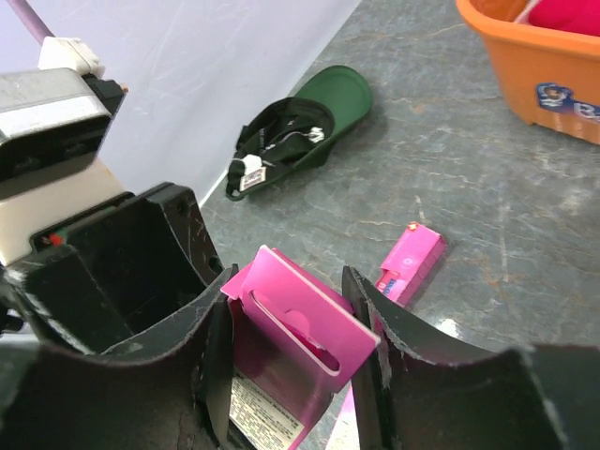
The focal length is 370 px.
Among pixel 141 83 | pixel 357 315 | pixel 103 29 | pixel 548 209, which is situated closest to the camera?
pixel 357 315

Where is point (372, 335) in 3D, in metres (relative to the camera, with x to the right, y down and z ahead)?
(0.018, 0.027, 0.090)

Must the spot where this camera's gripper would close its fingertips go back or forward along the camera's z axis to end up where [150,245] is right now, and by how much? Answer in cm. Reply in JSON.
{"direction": "forward", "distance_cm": 2.6}

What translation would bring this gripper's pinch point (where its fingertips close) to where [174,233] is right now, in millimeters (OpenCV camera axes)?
(-55, -17, 20)

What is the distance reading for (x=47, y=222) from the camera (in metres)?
0.148

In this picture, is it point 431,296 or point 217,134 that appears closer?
point 431,296

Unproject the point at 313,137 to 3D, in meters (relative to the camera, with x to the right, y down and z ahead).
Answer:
(0.025, -0.141, 0.586)

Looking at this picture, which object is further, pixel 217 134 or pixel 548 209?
pixel 217 134

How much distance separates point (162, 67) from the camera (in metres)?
0.610

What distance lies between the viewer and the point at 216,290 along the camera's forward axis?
0.116 meters

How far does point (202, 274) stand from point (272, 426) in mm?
79

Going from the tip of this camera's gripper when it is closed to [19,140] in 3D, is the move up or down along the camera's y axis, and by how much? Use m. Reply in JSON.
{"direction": "up", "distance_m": 0.048}

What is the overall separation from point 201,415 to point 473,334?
1.139 feet

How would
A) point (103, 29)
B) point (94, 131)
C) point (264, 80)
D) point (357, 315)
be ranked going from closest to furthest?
point (357, 315), point (94, 131), point (103, 29), point (264, 80)

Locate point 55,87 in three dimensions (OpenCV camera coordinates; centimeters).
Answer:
(-8.3, -4.7, 12.4)

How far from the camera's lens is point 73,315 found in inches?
5.24

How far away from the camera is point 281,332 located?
0.109 m

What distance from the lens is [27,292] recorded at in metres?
0.123

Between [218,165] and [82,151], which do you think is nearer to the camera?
[82,151]

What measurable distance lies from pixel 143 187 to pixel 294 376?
26.22 inches

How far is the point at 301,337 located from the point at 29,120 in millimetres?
109

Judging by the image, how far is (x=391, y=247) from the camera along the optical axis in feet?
1.460

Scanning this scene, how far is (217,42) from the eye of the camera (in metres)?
0.638

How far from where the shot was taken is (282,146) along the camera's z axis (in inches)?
22.66

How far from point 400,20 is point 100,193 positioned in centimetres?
58.6

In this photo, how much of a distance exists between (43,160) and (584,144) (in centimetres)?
45.3

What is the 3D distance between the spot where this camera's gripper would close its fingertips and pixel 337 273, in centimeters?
33.2
